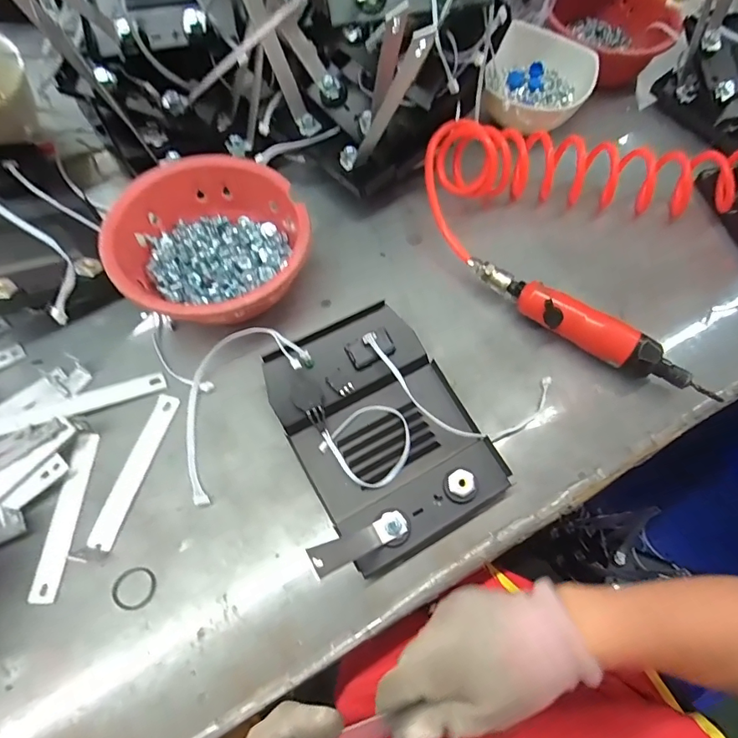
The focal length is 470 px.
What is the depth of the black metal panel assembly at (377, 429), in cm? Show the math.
Edge pixels: (335, 323), (439, 539)
True size across the view ≈ 21.1 cm
Size in pixels = √((439 − 335)² + (539 − 323)²) = 240 px
Distance = focal length × true size / size in pixels = 470 × 21.1 / 240 = 41.3 cm
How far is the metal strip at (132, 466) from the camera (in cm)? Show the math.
Edge pixels: (169, 396), (96, 551)
True size across the view ≈ 14.9 cm
Size in pixels = √((169 − 96)² + (551 − 396)²) = 171 px
Distance = focal length × true size / size in pixels = 470 × 14.9 / 171 = 41.0 cm
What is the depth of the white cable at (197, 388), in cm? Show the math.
Edge pixels: (306, 350), (194, 505)
True size across the view ≈ 17.1 cm
Size in pixels = √((306 − 194)² + (505 − 350)²) = 191 px
Distance = focal length × true size / size in pixels = 470 × 17.1 / 191 = 42.1 cm
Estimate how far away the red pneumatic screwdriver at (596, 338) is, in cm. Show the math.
Edge pixels: (476, 274), (720, 397)
True size across the view ≈ 27.0 cm
Size in pixels = √((720 − 476)² + (397 − 274)²) = 273 px
Distance = focal length × true size / size in pixels = 470 × 27.0 / 273 = 46.5 cm
